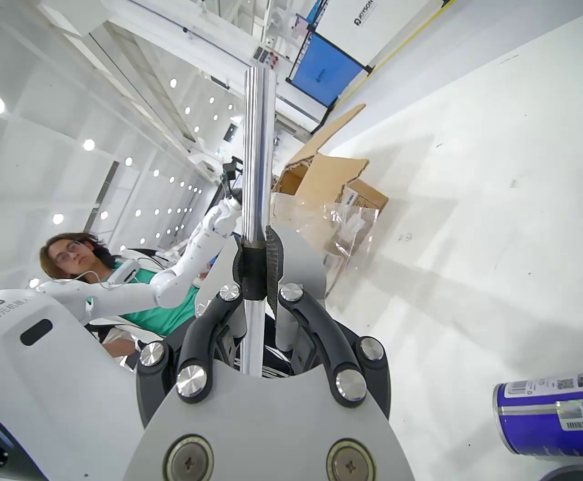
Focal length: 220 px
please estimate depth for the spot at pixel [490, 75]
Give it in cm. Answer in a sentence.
I'd estimate 28.6 centimetres.

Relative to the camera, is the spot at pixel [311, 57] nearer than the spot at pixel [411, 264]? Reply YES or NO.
NO

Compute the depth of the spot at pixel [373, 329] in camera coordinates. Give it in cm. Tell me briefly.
30.3 centimetres or so.

